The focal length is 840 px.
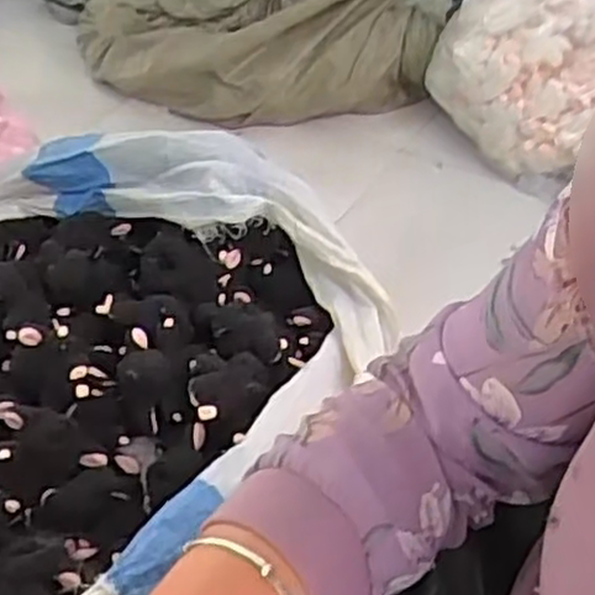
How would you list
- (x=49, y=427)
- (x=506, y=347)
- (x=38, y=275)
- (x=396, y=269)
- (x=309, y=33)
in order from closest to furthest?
(x=506, y=347), (x=49, y=427), (x=38, y=275), (x=396, y=269), (x=309, y=33)

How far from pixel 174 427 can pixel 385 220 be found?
1.798 ft

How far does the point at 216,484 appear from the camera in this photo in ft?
2.74

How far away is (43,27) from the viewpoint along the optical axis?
188.7 centimetres

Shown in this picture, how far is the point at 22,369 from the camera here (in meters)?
1.05

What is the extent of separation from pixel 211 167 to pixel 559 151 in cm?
61.4

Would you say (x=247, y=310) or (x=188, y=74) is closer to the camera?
(x=247, y=310)

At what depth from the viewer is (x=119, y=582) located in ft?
2.45

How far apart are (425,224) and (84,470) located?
68.2 cm

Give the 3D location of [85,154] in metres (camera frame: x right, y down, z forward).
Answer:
(-0.300, -0.202, 1.200)

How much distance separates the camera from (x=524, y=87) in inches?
53.61

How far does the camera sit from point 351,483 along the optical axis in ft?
1.24

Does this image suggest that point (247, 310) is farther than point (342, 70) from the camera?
No

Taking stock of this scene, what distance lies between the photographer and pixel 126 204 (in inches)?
46.62

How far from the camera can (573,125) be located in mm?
1357

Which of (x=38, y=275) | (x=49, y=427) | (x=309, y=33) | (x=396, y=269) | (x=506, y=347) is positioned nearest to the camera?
(x=506, y=347)

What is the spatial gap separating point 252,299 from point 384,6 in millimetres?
692

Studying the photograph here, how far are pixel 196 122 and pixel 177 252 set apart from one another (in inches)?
22.02

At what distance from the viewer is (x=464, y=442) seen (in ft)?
1.29

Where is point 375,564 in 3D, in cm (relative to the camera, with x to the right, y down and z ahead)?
(3.5, 12.0, 38.0)

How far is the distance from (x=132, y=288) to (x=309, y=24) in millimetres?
645

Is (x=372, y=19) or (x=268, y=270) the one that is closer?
(x=268, y=270)

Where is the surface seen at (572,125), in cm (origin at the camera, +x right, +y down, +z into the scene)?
(45.0, -28.2, 135.7)
